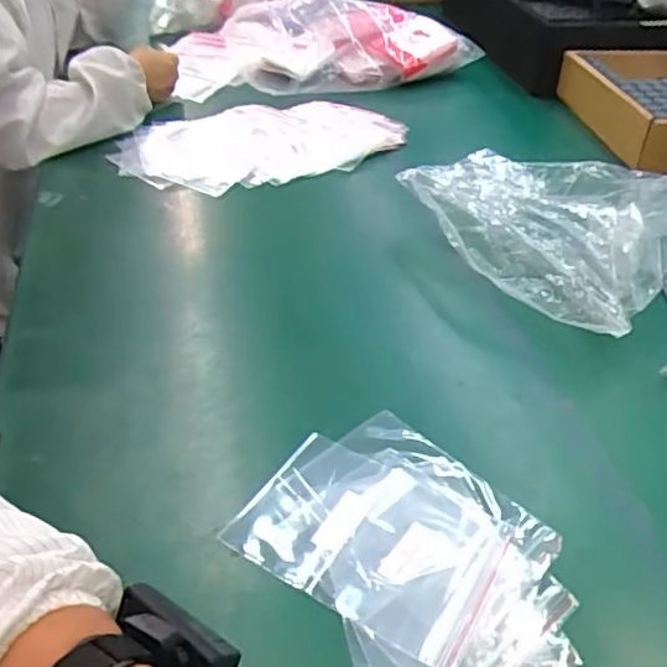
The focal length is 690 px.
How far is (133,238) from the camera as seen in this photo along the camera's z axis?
2.660 feet

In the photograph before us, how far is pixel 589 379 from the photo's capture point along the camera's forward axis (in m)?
0.617

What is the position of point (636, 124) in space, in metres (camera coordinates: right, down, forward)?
(0.454, -0.313, 1.029)

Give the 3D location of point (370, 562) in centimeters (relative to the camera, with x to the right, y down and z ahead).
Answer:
(2.5, 15.3, 45.8)

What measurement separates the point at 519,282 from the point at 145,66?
0.684m

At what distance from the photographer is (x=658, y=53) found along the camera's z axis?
3.791 feet

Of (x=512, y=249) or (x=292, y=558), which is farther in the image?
(x=512, y=249)

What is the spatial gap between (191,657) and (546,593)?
0.230 metres

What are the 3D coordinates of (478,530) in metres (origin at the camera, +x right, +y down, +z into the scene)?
(0.101, 0.137, 0.477)

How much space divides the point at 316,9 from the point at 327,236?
56.3 centimetres

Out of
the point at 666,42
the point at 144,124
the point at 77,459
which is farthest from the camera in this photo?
the point at 666,42

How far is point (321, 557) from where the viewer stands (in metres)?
0.459

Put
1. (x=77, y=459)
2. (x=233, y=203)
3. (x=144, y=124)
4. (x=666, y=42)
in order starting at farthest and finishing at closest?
(x=666, y=42) → (x=144, y=124) → (x=233, y=203) → (x=77, y=459)

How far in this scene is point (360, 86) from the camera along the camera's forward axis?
3.885ft

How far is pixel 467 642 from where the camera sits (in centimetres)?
41.6

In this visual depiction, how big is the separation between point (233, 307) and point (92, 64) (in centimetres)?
47.0

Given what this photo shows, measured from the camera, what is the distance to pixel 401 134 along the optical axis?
1018 millimetres

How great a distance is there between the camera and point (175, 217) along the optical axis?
836mm

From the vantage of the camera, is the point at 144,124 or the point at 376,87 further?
the point at 376,87

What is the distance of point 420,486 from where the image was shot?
1.682 feet

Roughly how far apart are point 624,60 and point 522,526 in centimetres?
99.3

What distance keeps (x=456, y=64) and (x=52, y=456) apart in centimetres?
103.4

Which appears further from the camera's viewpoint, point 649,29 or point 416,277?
point 649,29
